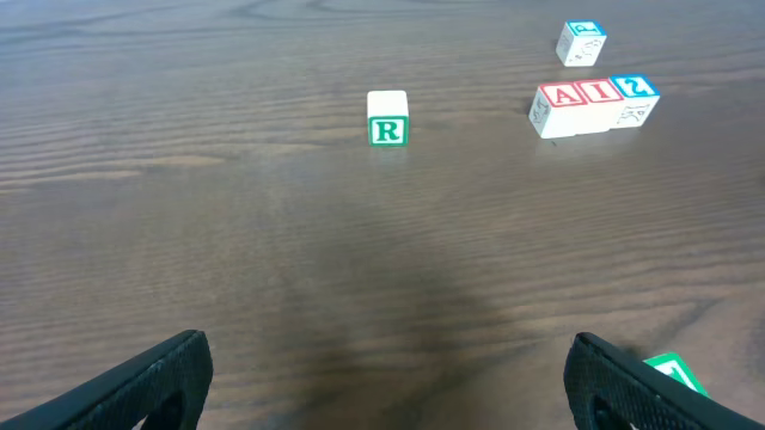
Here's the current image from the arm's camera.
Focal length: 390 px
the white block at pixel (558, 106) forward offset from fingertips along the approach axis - 224mm
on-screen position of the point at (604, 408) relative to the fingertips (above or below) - below
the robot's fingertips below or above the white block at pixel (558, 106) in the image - below
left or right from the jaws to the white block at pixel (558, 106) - right
